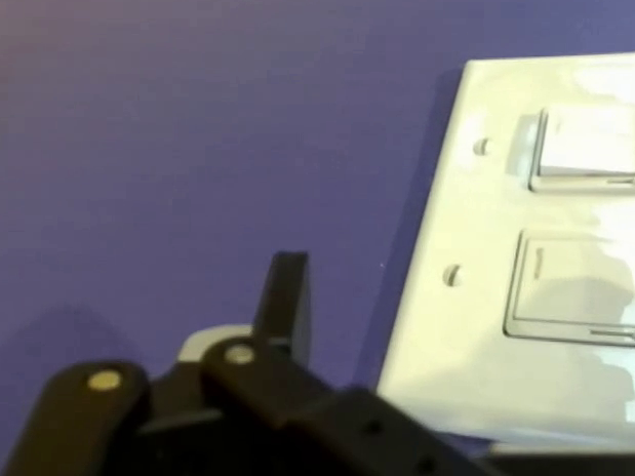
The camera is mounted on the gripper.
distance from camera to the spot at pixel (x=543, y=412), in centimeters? 16.9 cm
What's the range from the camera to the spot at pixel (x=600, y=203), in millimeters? 194 mm
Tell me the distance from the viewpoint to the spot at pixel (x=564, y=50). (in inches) 9.6 in
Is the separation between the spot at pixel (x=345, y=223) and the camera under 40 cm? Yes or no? yes
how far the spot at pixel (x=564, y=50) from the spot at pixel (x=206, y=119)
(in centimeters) 13.3 cm
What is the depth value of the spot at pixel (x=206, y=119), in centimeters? 28.8 cm
